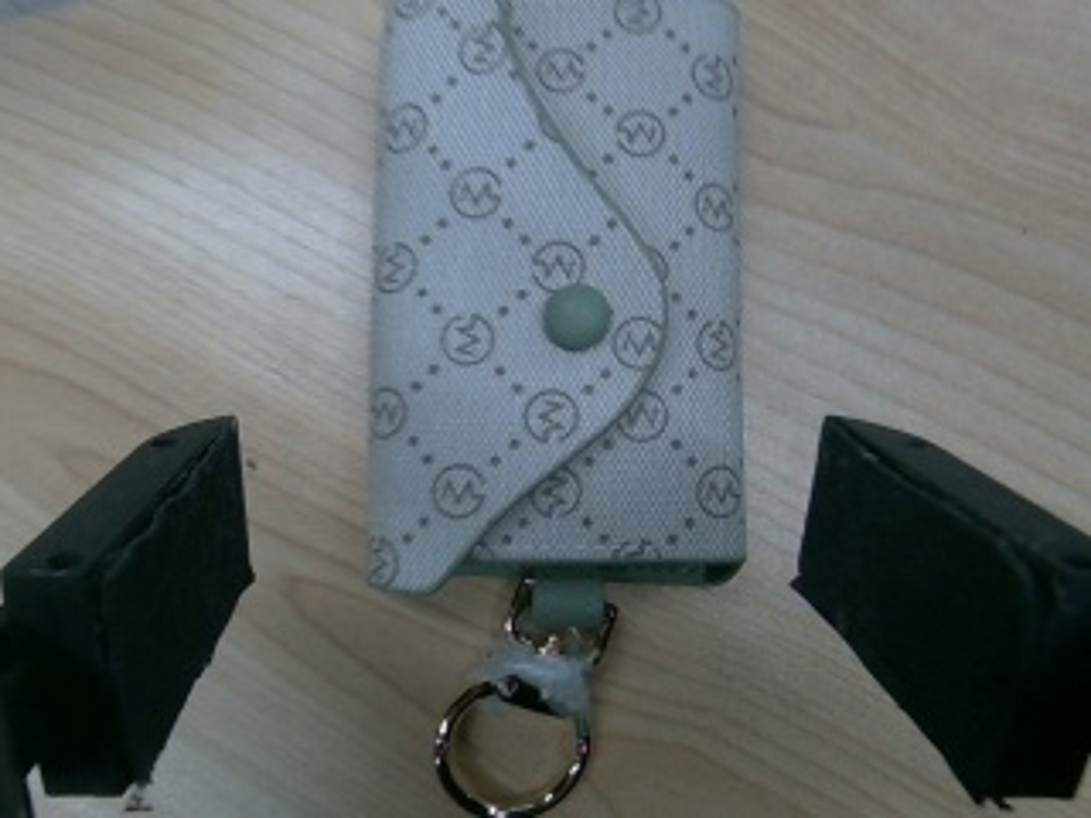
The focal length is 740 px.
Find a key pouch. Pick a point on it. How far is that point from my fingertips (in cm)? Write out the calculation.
Where the fingertips would meet: at (521, 451), depth ≈ 11.2 cm
Key pouch: at (557, 291), depth ≈ 11.9 cm
Ahead = object depth - fingertip depth = 11.9 - 11.2 = 0.7 cm
Right of the fingertips ≈ 0.6 cm
Down from the fingertips ≈ -2.5 cm
Straight-line distance = √(ahead² + right² + down²) = √(0.7² + 0.6² + (-2.5)²) = 2.7 cm
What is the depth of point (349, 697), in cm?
13.8
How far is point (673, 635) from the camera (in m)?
0.139
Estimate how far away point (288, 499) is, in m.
0.142
